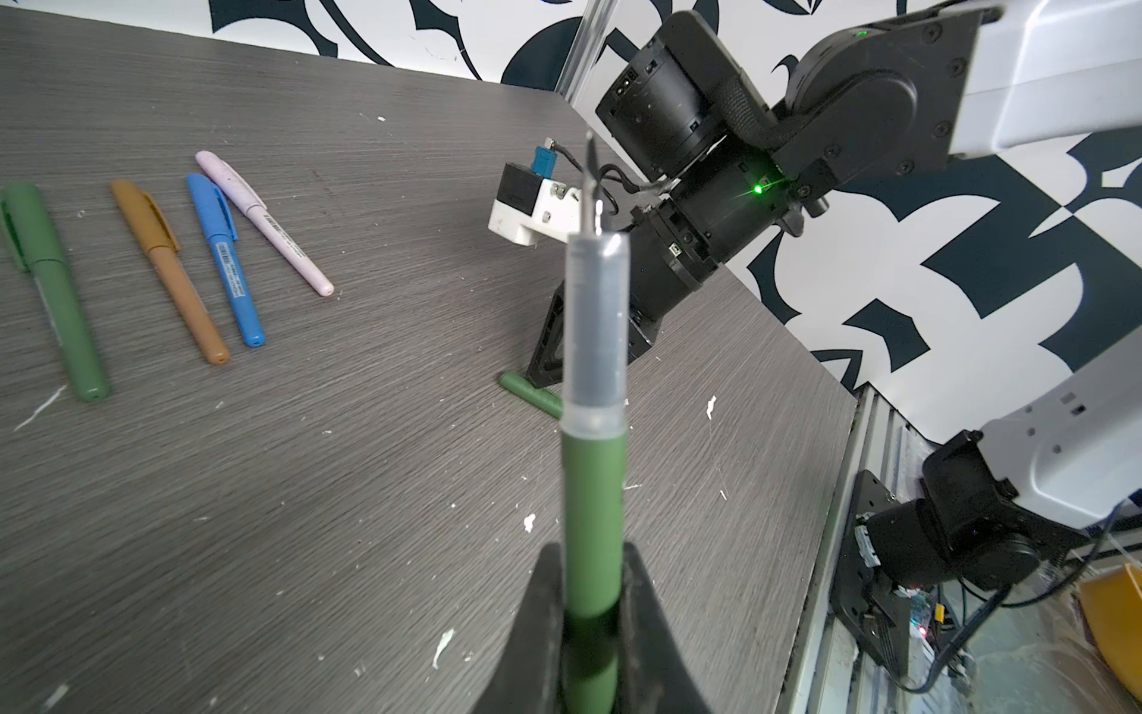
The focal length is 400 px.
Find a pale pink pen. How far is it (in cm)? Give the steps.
Position in the image: (216, 167)
Edge pixels: (200, 151), (333, 292)
Apparent span = √((333 − 200)² + (292 − 151)²) = 194 px
Real span ≈ 14.3 cm
Distance = focal length × real span ÷ apparent span = 400 × 14.3 ÷ 194 = 29.5 cm
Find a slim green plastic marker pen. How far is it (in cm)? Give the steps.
Position in the image: (604, 325)
Edge pixels: (560, 423), (626, 424)
Apparent span = √((626 − 560)² + (424 − 423)²) = 66 px
Real span ≈ 1.0 cm
Distance = focal length × real span ÷ apparent span = 400 × 1.0 ÷ 66 = 6.1 cm
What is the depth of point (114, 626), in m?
0.158
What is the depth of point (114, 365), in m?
0.205
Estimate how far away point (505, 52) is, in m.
0.662
